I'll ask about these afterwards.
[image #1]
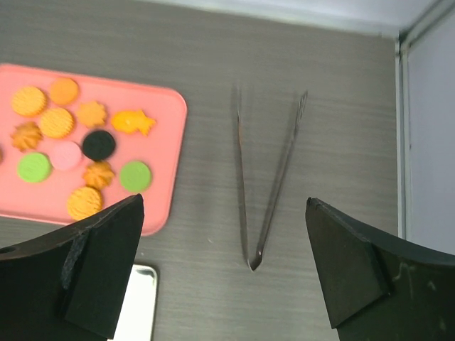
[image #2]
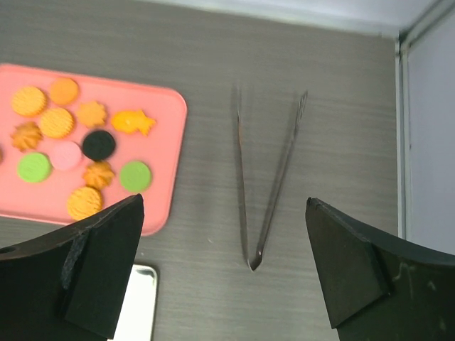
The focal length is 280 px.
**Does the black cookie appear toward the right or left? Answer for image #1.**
Left.

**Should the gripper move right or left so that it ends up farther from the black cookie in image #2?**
Right.

